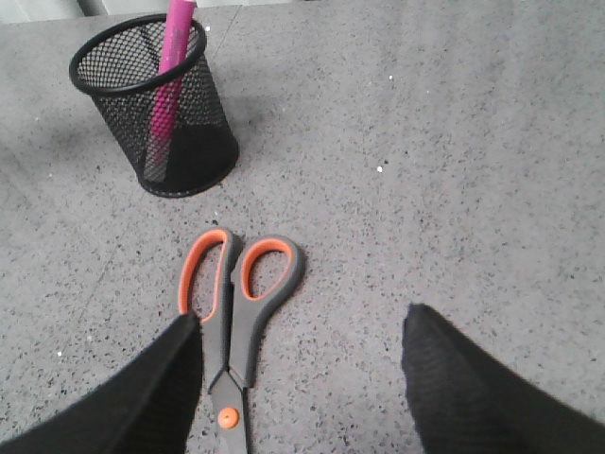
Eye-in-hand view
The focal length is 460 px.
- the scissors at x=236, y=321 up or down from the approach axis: down
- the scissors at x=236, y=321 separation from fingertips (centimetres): 14.9
